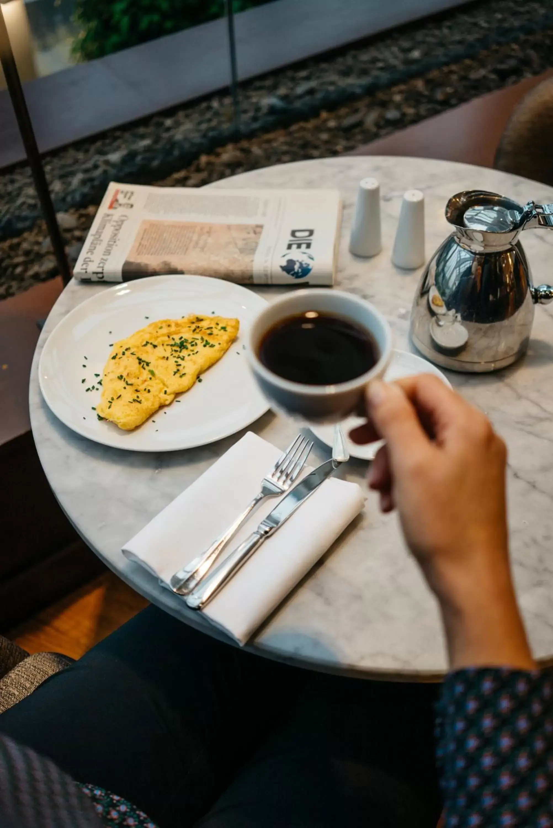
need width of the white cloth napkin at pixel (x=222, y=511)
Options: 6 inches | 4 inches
6 inches

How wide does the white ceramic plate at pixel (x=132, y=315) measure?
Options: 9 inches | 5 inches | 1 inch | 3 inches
9 inches

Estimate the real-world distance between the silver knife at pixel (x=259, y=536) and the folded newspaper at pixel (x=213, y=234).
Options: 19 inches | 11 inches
19 inches

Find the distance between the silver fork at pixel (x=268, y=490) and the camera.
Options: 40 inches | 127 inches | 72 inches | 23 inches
40 inches

